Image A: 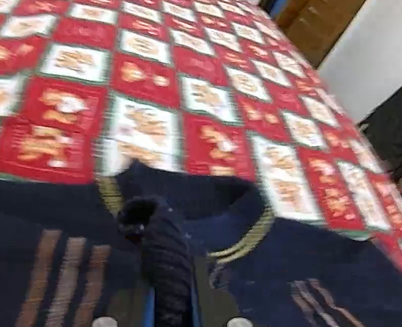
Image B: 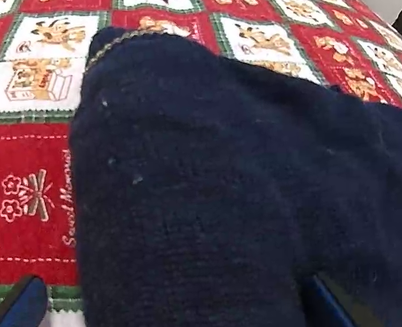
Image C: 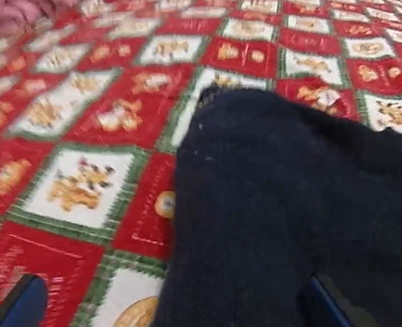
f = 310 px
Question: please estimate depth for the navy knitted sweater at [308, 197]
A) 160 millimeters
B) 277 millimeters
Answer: A)

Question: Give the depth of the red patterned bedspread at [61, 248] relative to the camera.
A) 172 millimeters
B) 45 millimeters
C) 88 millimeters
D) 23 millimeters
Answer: A)

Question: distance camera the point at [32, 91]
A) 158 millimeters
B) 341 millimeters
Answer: B)

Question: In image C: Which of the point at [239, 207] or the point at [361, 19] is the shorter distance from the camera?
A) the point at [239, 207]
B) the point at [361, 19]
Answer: A)

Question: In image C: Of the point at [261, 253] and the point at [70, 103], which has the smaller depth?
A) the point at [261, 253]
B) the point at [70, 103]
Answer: A)

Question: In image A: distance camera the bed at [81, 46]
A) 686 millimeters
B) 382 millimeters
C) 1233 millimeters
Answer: B)

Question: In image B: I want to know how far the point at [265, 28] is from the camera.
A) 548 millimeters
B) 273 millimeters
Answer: B)

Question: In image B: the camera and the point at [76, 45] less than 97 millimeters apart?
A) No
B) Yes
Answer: A)

